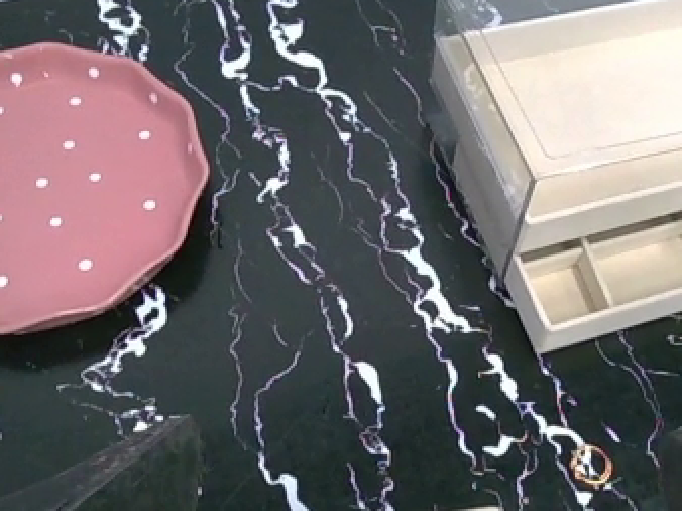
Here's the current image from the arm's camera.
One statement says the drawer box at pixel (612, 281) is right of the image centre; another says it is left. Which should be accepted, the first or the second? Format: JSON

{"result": "the first"}

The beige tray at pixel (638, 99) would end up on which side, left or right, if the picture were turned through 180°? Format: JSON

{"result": "left"}

